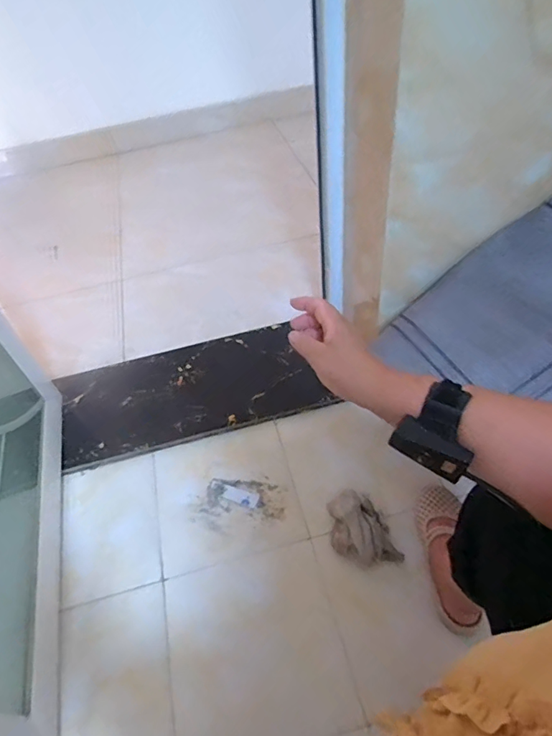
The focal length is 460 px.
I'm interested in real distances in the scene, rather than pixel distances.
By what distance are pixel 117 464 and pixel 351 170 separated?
2.708 feet

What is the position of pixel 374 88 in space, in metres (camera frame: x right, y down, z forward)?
(0.157, -0.450, 0.730)

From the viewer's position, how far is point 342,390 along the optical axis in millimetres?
500

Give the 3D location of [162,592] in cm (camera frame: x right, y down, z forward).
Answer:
(-21.9, 43.0, 88.4)

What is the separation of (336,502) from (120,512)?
46.2 cm

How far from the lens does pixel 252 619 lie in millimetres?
847

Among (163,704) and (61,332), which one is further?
(61,332)

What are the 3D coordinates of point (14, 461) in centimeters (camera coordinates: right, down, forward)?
(-51.5, 18.2, 89.1)

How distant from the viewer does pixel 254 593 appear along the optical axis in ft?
2.866

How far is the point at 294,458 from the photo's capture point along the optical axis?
1050 millimetres

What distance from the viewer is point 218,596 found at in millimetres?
874

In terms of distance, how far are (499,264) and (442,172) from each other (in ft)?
0.677

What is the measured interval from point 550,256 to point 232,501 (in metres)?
0.768

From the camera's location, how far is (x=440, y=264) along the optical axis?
87.7 cm

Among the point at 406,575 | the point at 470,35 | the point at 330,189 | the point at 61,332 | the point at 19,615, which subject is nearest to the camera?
the point at 470,35

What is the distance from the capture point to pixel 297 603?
2.826 feet

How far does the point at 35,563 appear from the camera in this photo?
84.8cm

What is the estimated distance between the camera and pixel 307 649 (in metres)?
0.817

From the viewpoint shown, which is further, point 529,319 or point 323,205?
point 323,205

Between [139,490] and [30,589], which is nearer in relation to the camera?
[30,589]

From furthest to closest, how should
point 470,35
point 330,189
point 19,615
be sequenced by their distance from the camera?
point 330,189 > point 19,615 > point 470,35

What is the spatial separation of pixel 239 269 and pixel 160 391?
530mm

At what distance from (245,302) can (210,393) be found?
0.364 metres
